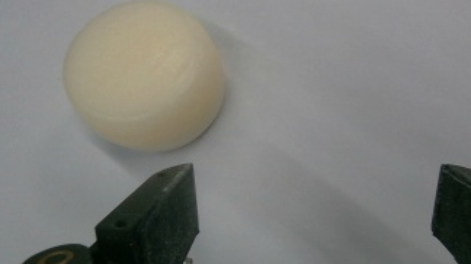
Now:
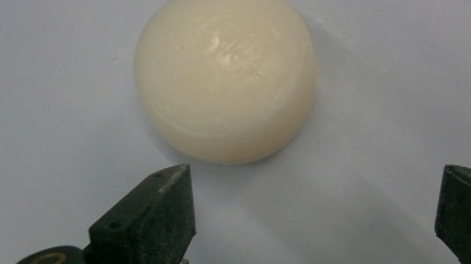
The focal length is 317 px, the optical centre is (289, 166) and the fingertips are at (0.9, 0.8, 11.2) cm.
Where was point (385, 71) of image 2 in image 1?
[288, 63]
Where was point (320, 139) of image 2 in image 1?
[238, 125]
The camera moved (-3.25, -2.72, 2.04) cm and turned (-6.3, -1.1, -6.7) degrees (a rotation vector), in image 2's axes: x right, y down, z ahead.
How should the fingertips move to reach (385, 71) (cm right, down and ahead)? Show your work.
Same point in image 1: (288, 63)
Lens distortion: small
Corrected for the turn = (288, 63) rotated by (6.3, 1.1, 6.7) degrees = (309, 24)
Parallax in x = 309 - 385 = -76 px
Pixels from centre = 309 - 289 = 20 px
Depth = (focal length · move right - pixels from centre · move ahead) / parallax = (317 · (-3.25) - 20 · 2.04) / (-76) = (-1030.25 - 40.8) / (-76) = -1071.05 / (-76) = 14.1 cm
Right of the camera = (x - centre x) · depth / focal length = (385 - 289) · 14.1 / 317 = 4.3 cm
Down from the camera = (y - centre y) · depth / focal length = (71 - 166) · 14.1 / 317 = -4.2 cm
Offset = (right, down, depth) - fingertips = (4.3, -4.2, 14.1) - (0.9, 0.8, 11.2) = (3.4, -5.0, 2.9) cm
Would closing now pinch that exact spot? no
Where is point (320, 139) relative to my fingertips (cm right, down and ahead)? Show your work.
Same point in image 1: (238, 125)
Lens distortion: small
Corrected for the turn = (238, 125) rotated by (6.3, 1.1, 6.7) degrees = (250, 84)
Parallax in x = 250 - 320 = -70 px
Pixels from centre = 250 - 289 = -39 px
Depth = (focal length · move right - pixels from centre · move ahead) / parallax = (317 · (-3.25) - (-39) · 2.04) / (-70) = (-1030.25 - (-79.56)) / (-70) = -950.69 / (-70) = 13.6 cm
Right of the camera = (x - centre x) · depth / focal length = (320 - 289) · 13.6 / 317 = 1.3 cm
Down from the camera = (y - centre y) · depth / focal length = (139 - 166) · 13.6 / 317 = -1.2 cm
Offset = (right, down, depth) - fingertips = (1.3, -1.2, 13.6) - (0.9, 0.8, 11.2) = (0.4, -2.0, 2.4) cm
Would closing now pinch that exact spot? no
